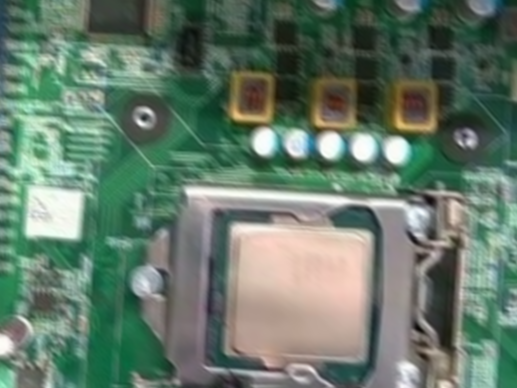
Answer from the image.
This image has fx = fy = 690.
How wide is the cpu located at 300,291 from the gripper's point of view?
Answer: 3.2 centimeters
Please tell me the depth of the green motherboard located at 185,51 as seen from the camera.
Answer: 15.8 centimeters
